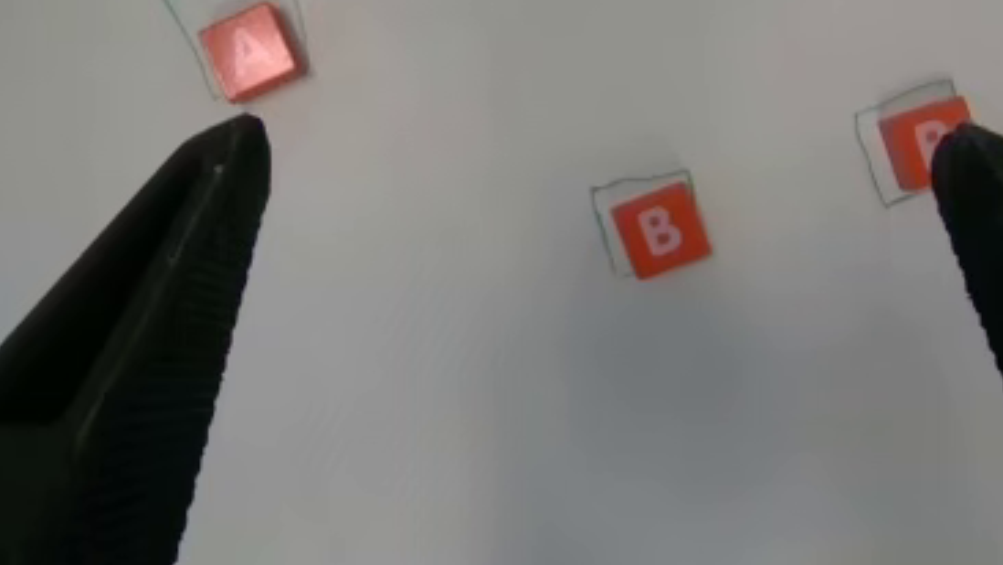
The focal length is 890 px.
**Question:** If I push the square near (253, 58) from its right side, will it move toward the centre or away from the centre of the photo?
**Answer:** away from the centre

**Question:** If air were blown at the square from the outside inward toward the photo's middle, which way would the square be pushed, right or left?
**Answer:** right

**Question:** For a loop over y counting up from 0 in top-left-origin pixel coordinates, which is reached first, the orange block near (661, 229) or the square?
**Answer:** the square

